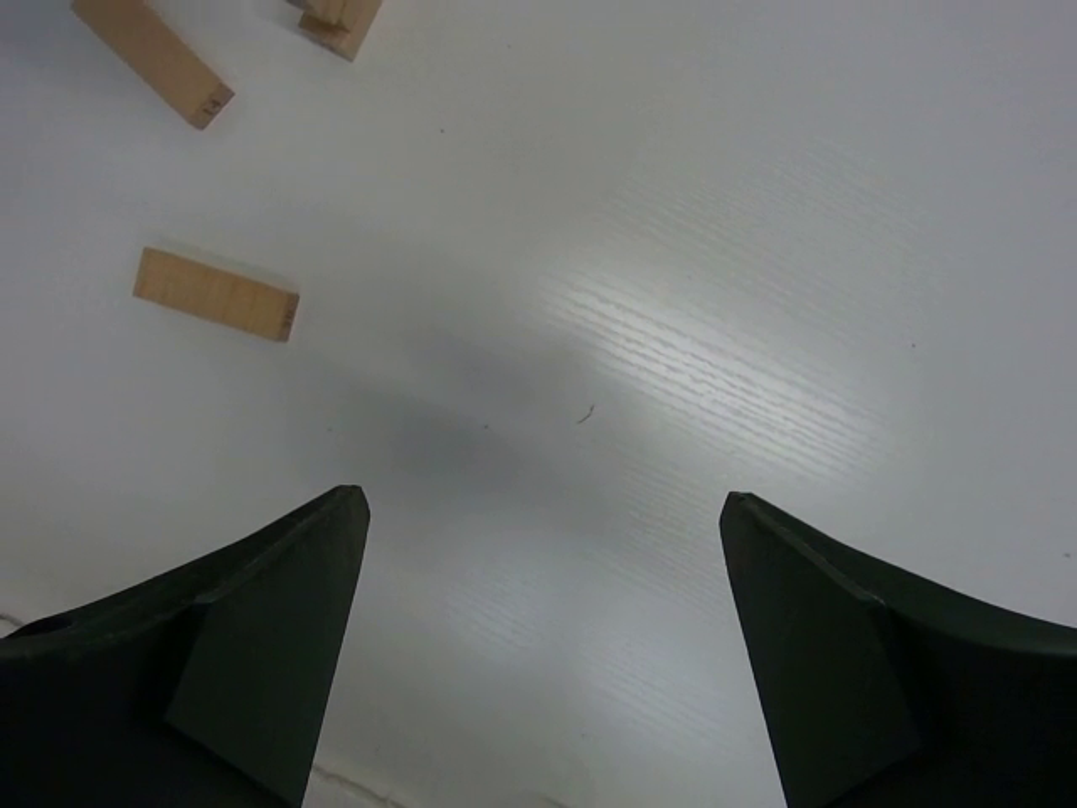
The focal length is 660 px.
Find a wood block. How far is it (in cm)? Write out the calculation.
Position in the image: (199, 290)
Edge pixels: (139, 271), (293, 319)
Size in the image = √((293 − 139)² + (319 − 271)²) = 161 px
Physical size ≈ 7.8 cm
Distance = focal length × physical size / size in the image = 660 × 7.8 / 161 = 32.0 cm
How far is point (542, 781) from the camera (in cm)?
35.0
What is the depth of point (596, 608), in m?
0.339
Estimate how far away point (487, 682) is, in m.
0.346
